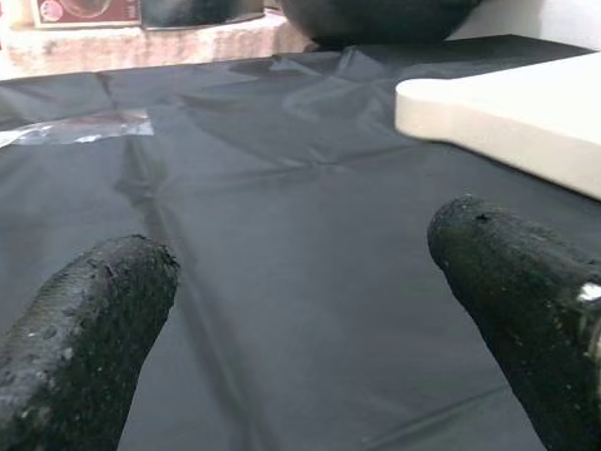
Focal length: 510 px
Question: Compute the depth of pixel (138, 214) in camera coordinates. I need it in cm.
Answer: Roughly 28.2 cm

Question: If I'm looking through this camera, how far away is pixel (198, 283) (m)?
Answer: Roughly 0.230 m

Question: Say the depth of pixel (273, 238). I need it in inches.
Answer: Roughly 10.4 in

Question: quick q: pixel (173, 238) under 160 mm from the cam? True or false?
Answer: False

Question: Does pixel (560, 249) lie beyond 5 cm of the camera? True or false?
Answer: True

